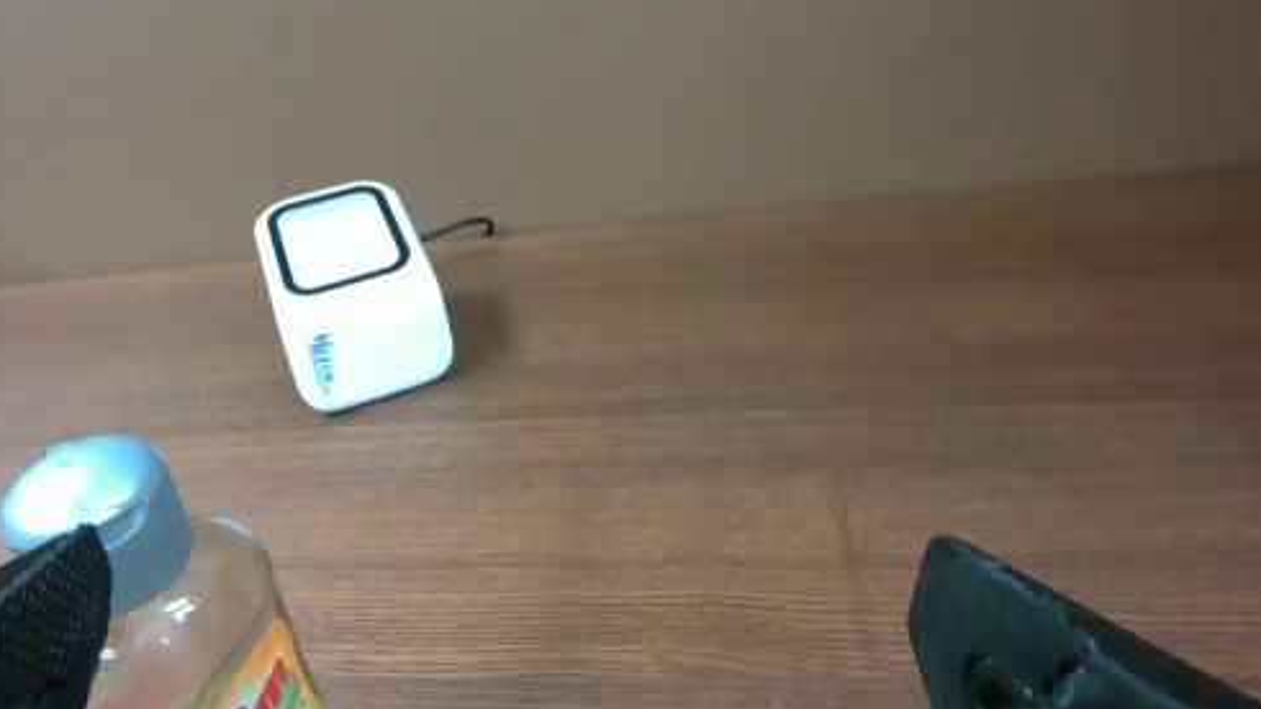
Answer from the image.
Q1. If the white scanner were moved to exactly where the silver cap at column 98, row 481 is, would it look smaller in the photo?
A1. no

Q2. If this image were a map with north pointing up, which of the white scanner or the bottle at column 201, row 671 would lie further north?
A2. the white scanner

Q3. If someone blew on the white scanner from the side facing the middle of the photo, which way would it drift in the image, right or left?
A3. left

